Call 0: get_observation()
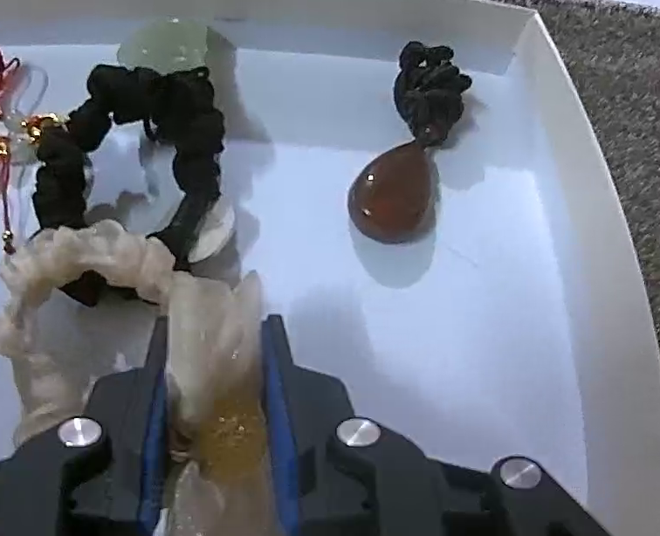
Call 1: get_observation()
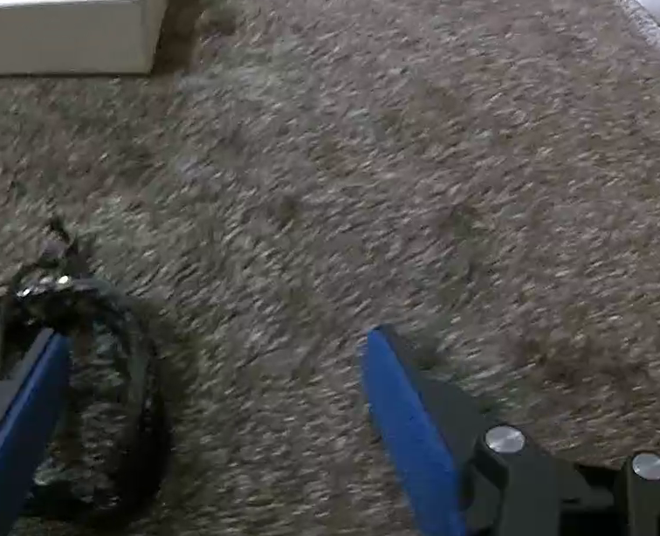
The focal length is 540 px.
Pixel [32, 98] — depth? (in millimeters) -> 180 millimeters
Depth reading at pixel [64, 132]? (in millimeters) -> 173 millimeters
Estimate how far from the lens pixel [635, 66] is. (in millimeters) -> 269 millimeters
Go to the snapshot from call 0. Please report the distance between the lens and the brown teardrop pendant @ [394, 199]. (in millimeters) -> 172 millimeters
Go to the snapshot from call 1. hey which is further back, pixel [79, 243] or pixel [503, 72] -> pixel [503, 72]
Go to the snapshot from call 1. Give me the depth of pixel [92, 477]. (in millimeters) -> 115 millimeters
